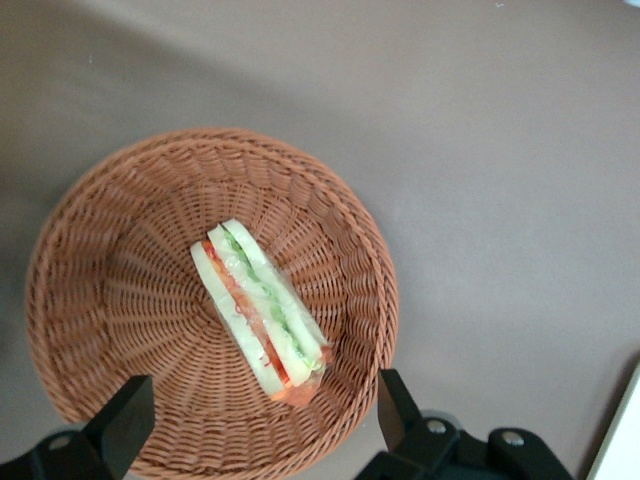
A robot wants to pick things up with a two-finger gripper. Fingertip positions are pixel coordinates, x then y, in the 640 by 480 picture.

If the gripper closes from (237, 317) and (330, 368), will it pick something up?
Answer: No

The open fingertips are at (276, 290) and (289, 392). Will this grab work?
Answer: No

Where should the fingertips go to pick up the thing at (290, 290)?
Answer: [[234, 354], [308, 291]]

